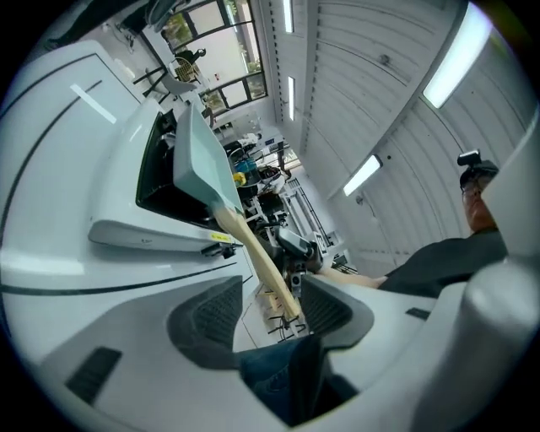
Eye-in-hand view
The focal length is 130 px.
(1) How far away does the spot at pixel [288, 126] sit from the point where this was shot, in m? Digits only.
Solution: 4.01
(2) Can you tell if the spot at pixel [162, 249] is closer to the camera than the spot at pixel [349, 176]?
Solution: Yes
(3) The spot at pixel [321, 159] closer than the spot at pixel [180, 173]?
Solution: No
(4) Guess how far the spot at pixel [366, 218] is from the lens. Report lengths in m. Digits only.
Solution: 2.50
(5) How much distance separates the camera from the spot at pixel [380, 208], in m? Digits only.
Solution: 2.00
